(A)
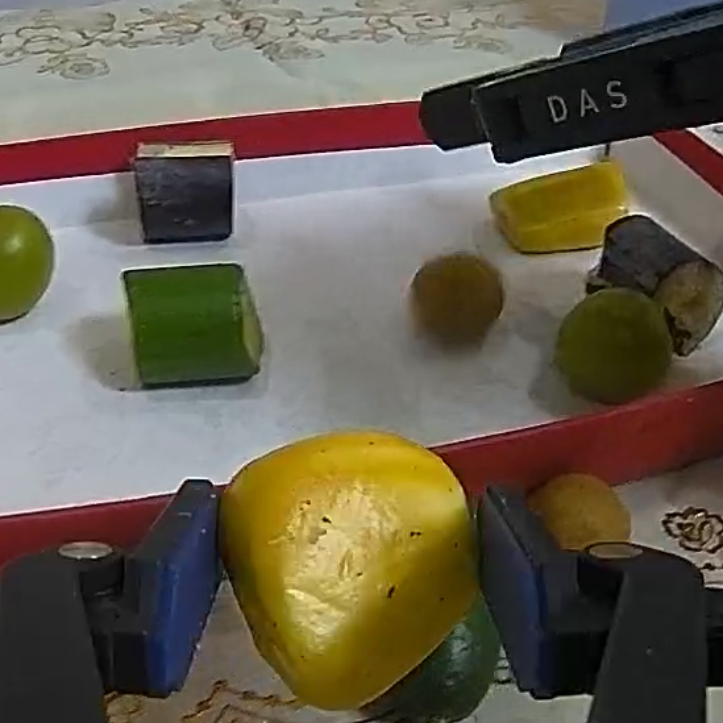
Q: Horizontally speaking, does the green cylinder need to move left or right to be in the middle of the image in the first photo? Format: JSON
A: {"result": "right"}
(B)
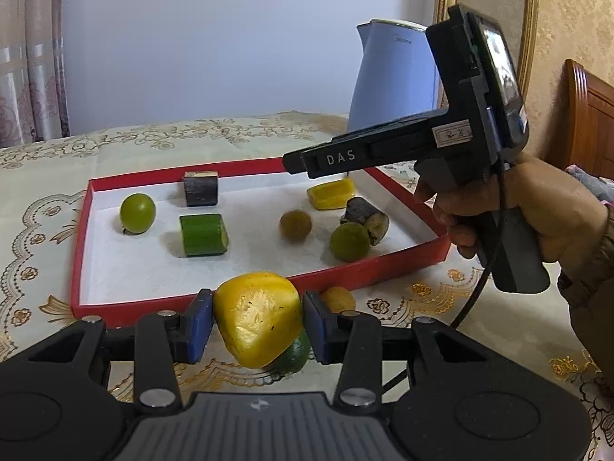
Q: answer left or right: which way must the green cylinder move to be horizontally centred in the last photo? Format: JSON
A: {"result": "right"}
